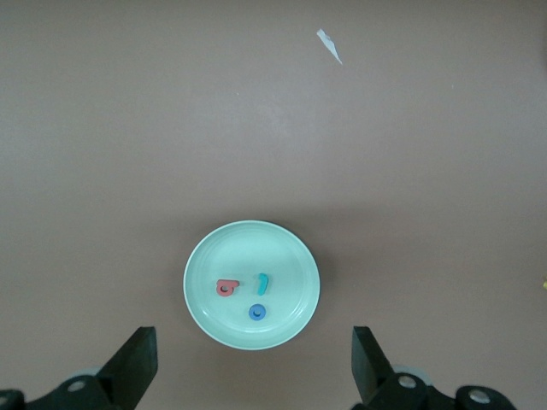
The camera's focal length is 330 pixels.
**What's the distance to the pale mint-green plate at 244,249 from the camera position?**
49.2 cm

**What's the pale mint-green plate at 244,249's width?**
19.6 cm

